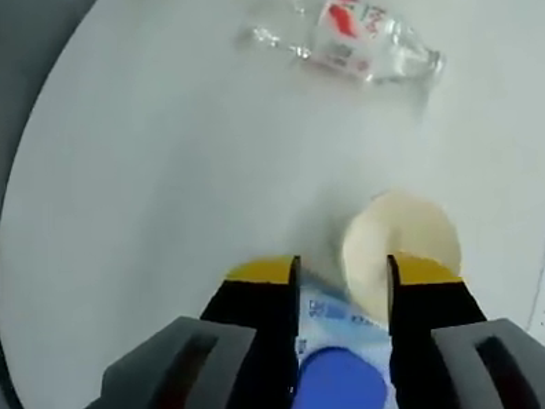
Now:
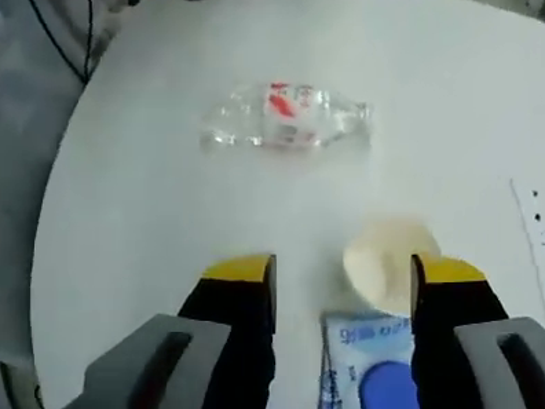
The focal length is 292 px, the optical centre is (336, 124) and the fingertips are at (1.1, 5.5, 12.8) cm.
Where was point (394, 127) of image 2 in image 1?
[454, 92]
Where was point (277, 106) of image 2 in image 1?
[336, 20]
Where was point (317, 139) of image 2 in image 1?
[369, 73]
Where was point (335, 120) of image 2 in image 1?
[396, 57]
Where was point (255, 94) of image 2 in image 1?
out of view
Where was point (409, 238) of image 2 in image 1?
[427, 226]
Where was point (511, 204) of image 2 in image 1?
[541, 230]
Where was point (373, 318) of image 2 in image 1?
[346, 302]
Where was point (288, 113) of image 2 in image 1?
[347, 32]
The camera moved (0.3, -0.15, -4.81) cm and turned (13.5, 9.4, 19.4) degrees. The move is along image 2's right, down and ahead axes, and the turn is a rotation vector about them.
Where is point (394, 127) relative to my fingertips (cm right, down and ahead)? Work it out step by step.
In image 1: (454, 92)
Lens distortion: small
Without the rotation = (454, 92) rotated by (-13.5, -9.4, -19.4) degrees = (396, 132)
Parallax in y = 132 − 127 = 5 px, too small to triangulate
Estimated depth ≈ 33.7 cm
Right of the camera = (x − centre x) × depth ÷ focal length = (394 − 336) × 33.7 ÷ 292 = 6.7 cm
Down from the camera = (y − centre y) × depth ÷ focal length = (127 − 124) × 33.7 ÷ 292 = 0.3 cm
Offset = (right, down, depth) − fingertips = (6.7, 0.3, 33.7) − (1.1, 5.5, 12.8) = (5.6, -5.2, 20.9) cm
Would the fingertips close on that exact spot? no
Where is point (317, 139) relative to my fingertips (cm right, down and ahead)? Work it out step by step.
In image 1: (369, 73)
Lens distortion: small
Without the rotation = (369, 73) rotated by (-13.5, -9.4, -19.4) degrees = (314, 141)
Parallax in x = 314 − 317 = -3 px, too small to triangulate
Estimated depth ≈ 28.7 cm
Right of the camera = (x − centre x) × depth ÷ focal length = (317 − 336) × 28.7 ÷ 292 = -1.9 cm
Down from the camera = (y − centre y) × depth ÷ focal length = (139 − 124) × 28.7 ÷ 292 = 1.5 cm
Offset = (right, down, depth) − fingertips = (-1.9, 1.5, 28.7) − (1.1, 5.5, 12.8) = (-3.0, -4.0, 15.9) cm
Would the fingertips close on that exact spot? no
